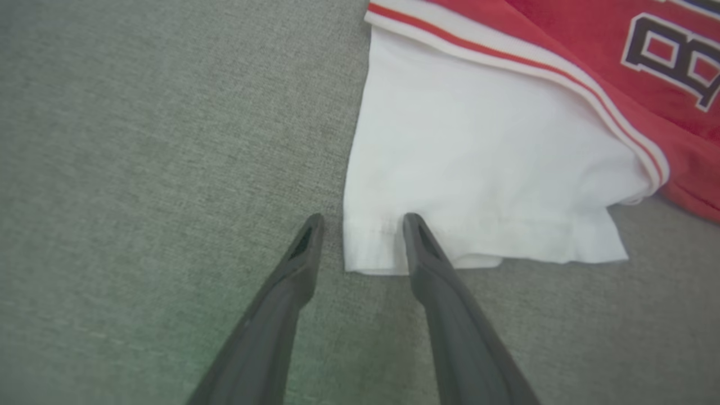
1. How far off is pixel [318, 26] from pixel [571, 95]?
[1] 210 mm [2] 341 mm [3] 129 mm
3
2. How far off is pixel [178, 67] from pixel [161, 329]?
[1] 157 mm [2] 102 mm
2
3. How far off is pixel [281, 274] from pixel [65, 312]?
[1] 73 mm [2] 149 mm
1
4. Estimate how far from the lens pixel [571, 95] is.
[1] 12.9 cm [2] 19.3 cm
1
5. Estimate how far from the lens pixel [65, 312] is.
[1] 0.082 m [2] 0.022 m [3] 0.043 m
1
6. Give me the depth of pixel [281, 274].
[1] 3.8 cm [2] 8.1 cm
2
